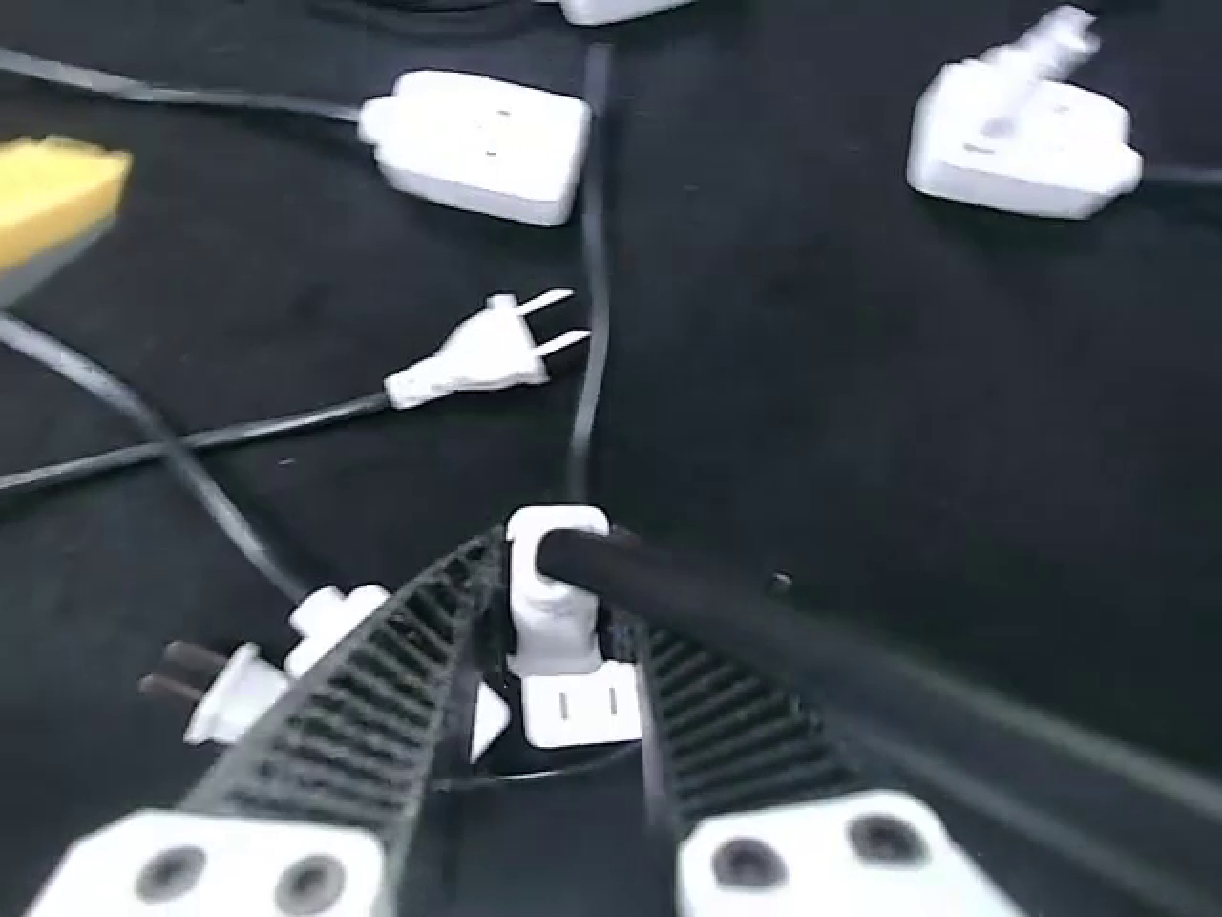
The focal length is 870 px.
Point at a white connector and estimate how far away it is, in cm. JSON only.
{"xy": [489, 354], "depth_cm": 22.7}
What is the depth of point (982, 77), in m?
0.226
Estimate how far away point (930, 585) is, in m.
0.229
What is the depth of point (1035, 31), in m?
0.257
